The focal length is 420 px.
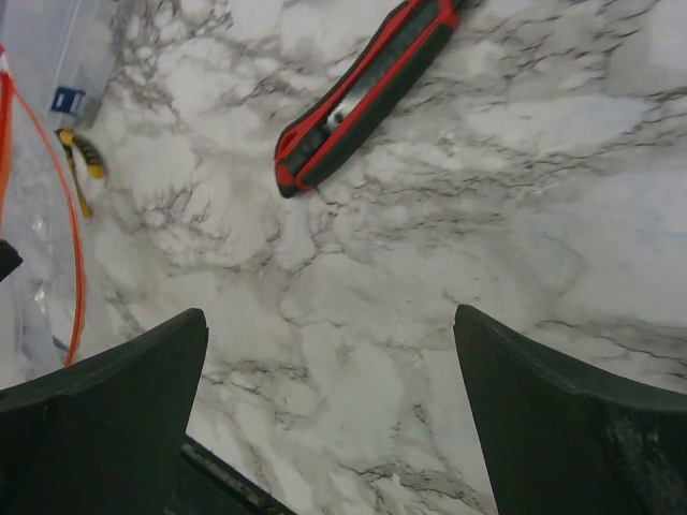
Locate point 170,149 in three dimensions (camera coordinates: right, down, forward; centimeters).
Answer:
(-15.1, -9.5, 36.0)

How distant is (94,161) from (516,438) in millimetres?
464

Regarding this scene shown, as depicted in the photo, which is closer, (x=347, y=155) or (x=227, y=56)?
(x=347, y=155)

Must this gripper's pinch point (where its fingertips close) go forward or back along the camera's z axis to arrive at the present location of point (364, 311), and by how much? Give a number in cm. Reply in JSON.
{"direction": "forward", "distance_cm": 11.4}

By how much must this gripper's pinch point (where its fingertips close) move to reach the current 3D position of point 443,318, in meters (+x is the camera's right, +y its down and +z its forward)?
(0.060, 0.013, 0.085)

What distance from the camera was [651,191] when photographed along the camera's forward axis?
0.17m

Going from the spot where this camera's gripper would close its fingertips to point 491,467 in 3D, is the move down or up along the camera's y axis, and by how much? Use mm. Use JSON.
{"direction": "down", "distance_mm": 36}

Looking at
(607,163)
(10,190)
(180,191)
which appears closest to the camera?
(607,163)

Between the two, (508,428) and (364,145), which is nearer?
(508,428)

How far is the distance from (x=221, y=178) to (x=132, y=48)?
170 millimetres

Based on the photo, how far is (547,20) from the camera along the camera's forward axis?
19.1 cm

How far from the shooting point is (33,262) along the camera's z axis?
0.55 m

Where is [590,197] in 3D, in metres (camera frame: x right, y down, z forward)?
(0.110, -0.028, 0.188)

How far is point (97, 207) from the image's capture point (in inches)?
17.39

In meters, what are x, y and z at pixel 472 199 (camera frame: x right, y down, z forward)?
(0.066, -0.031, 0.218)

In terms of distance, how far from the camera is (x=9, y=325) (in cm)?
63.0

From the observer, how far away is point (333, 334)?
0.915 ft

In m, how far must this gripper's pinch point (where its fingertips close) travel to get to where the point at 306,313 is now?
0.14

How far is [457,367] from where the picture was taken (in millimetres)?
232

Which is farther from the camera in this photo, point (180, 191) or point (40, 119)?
point (40, 119)

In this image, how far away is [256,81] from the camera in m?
0.30

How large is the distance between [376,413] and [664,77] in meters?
0.23

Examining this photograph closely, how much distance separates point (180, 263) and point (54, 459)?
313 mm

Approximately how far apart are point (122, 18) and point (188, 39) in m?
0.09

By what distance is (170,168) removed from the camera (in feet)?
1.19

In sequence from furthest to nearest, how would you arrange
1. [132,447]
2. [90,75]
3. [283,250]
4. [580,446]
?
[90,75] → [283,250] → [132,447] → [580,446]

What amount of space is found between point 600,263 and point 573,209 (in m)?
0.03
